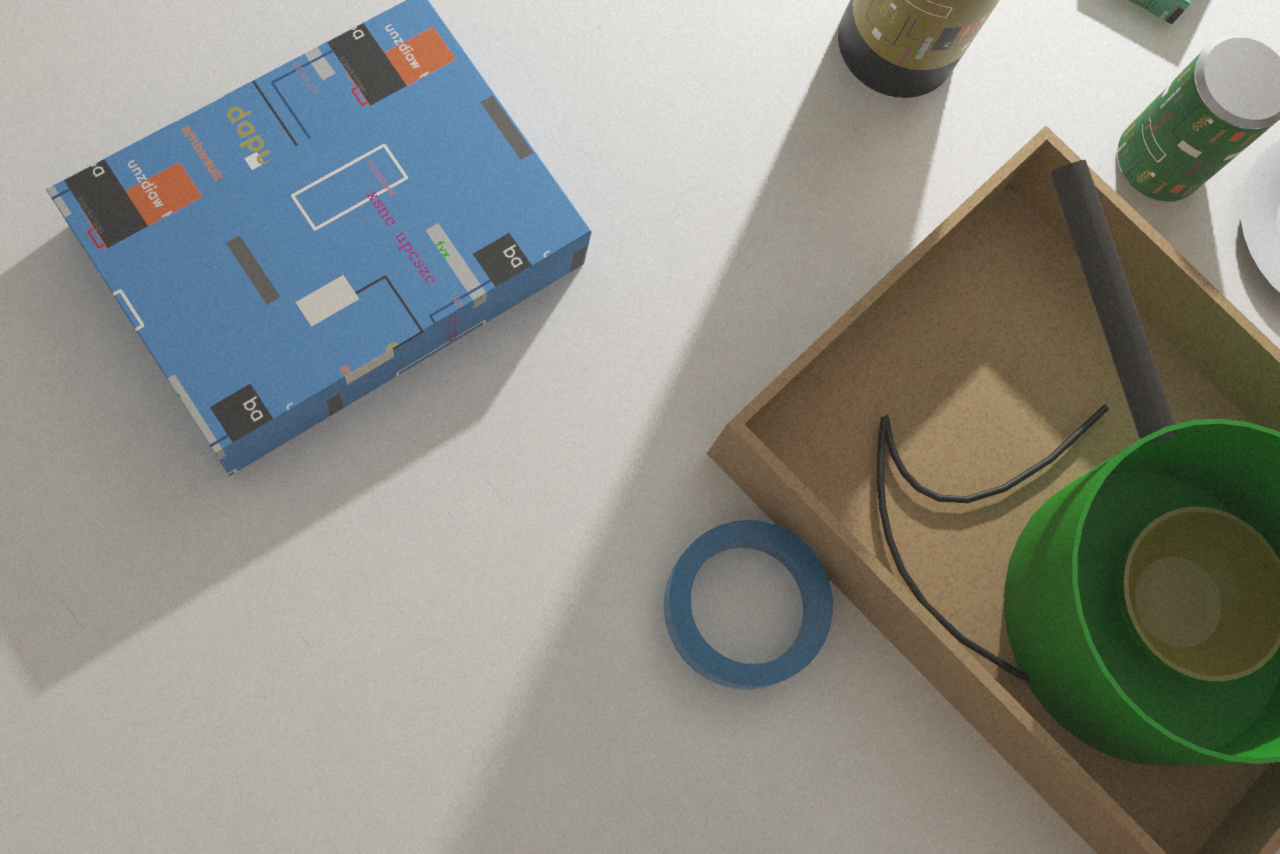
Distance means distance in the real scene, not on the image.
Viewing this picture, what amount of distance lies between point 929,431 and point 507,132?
337mm

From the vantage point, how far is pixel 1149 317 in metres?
1.00

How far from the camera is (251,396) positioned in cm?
86.1

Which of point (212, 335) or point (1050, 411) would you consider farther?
point (1050, 411)

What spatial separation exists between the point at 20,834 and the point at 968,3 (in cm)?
75.4

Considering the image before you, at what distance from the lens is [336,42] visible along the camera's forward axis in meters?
0.93

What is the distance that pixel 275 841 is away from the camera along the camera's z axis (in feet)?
2.80

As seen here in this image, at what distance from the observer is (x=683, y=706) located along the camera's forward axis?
2.960 ft

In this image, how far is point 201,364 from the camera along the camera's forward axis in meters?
0.86

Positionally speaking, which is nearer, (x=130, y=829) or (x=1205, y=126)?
(x=130, y=829)

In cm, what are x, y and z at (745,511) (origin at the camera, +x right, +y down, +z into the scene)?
(6.8, 5.4, 94.0)

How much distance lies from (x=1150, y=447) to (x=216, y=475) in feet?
1.90

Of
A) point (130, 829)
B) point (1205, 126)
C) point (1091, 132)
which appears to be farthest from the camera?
point (1091, 132)

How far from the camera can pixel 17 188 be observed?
0.94m

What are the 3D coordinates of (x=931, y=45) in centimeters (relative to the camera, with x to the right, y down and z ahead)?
(19.2, -25.1, 96.4)

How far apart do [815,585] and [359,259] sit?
1.132 feet

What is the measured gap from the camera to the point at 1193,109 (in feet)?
3.08
